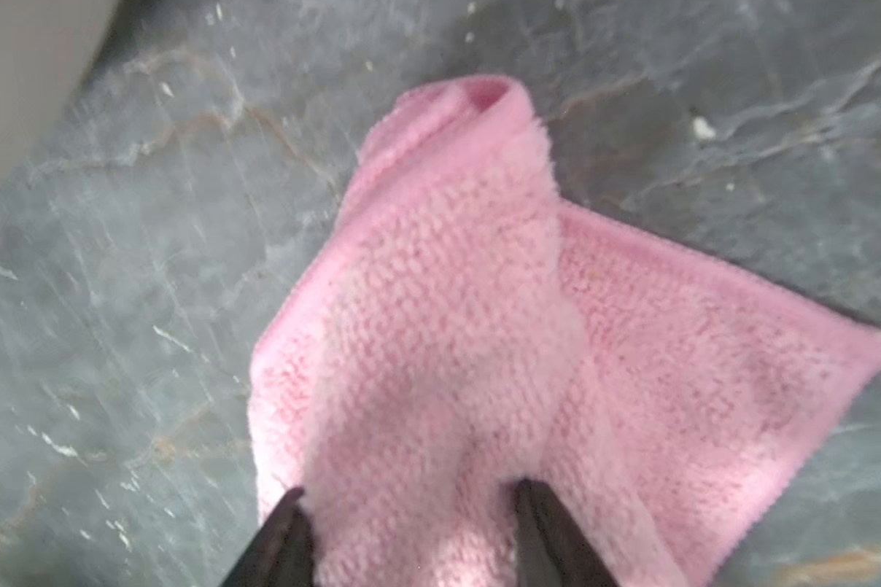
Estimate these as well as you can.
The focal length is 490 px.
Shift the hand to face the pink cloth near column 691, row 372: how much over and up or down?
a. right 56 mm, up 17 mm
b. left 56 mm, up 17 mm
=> a
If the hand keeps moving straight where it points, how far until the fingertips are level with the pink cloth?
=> 17 mm.
